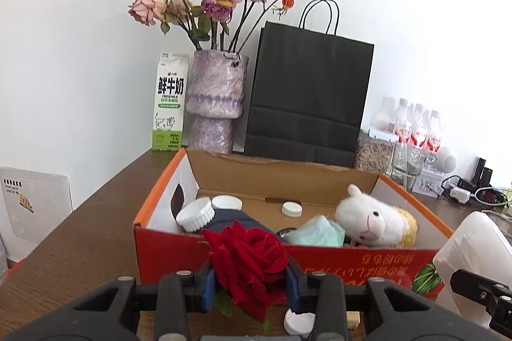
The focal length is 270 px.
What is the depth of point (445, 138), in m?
0.69
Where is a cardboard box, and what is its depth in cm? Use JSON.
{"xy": [165, 249], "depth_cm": 19.0}
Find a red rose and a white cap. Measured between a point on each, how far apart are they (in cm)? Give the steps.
Red rose: pixel (249, 260), depth ≈ 12.7 cm
White cap: pixel (197, 213), depth ≈ 26.8 cm
Gap across the image ≈ 5.6 cm
Depth gap = 26.8 - 12.7 = 14.1 cm
Total distance = sqrt(gap across the image^2 + depth gap^2) = sqrt(5.6^2 + 14.1^2) = 15.2 cm
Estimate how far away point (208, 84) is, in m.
0.54
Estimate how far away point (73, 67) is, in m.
0.61
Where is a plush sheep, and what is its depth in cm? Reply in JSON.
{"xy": [373, 223], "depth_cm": 24.4}
